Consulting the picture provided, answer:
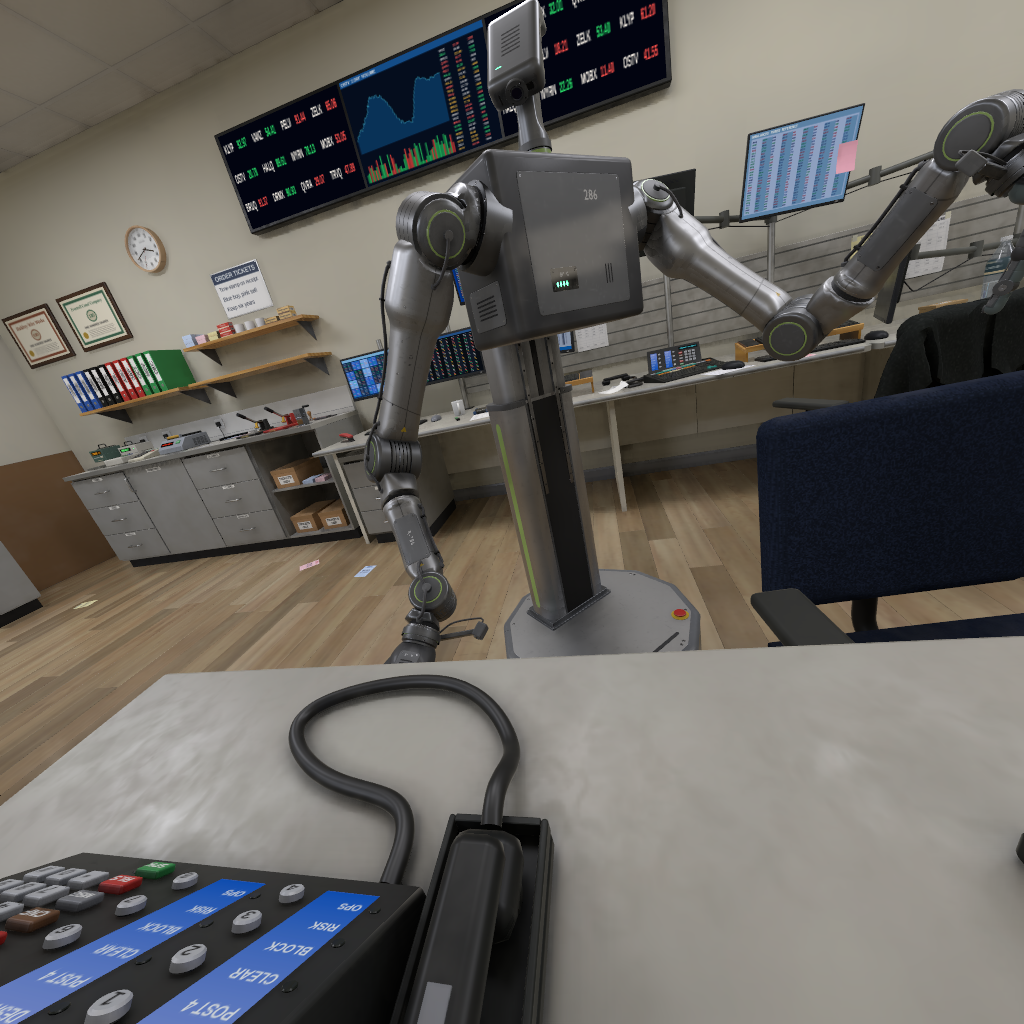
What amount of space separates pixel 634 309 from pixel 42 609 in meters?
4.72

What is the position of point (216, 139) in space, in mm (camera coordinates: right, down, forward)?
(-1934, -2438, 2642)

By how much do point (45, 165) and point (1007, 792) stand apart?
210.41 inches

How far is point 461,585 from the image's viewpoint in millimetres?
2114

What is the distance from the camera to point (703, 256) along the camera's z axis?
863 millimetres

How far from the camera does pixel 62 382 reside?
368.1 cm

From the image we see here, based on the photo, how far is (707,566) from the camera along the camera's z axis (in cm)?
180.2

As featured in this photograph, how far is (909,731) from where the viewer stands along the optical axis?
0.29 m

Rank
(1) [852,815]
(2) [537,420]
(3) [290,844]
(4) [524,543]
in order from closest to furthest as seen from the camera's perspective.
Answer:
(1) [852,815] → (3) [290,844] → (2) [537,420] → (4) [524,543]

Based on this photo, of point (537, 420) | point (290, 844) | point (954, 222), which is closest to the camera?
point (290, 844)

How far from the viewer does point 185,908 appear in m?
0.23

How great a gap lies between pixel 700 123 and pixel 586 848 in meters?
3.28

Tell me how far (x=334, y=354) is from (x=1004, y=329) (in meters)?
3.50

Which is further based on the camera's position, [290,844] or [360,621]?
[360,621]

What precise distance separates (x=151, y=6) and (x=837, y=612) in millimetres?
4302

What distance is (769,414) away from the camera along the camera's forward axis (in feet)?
9.07

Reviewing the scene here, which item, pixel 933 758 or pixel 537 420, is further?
pixel 537 420

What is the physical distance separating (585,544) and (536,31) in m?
1.08

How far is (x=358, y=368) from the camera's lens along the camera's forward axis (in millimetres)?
2888

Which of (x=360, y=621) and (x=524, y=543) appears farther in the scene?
(x=360, y=621)

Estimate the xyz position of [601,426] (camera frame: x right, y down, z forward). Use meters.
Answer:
(0.663, -0.633, 2.989)

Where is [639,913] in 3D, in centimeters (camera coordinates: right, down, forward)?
(7.3, 23.0, 23.2)

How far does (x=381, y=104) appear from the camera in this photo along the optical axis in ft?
7.94
